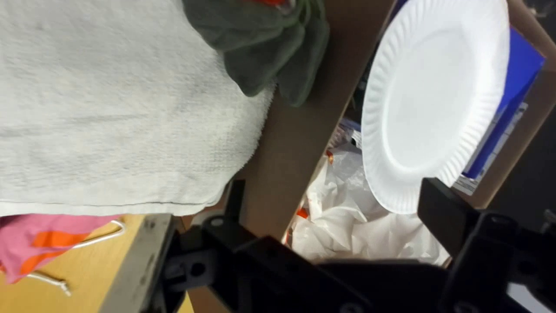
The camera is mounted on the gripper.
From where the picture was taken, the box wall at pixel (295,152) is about 0.297 m away.
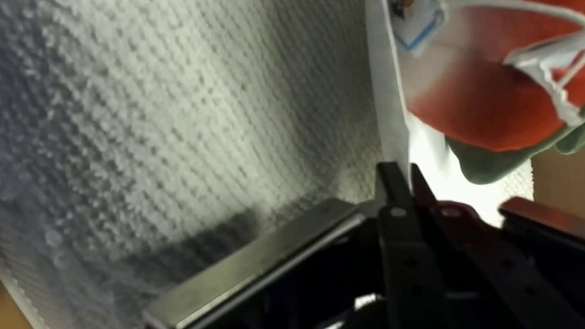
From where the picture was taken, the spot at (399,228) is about 0.112 m away.
